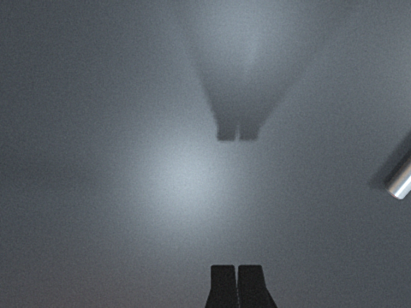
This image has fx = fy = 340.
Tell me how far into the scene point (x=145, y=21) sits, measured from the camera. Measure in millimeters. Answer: I'd estimate 135 mm.
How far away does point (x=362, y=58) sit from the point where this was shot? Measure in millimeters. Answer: It's about 142 mm away.
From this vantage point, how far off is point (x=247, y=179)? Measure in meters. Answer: It's about 0.164 m away.
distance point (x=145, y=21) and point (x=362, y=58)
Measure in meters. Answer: It's about 0.091 m.
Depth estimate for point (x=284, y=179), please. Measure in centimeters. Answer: 16.4 cm or so.
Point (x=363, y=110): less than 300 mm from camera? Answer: Yes.
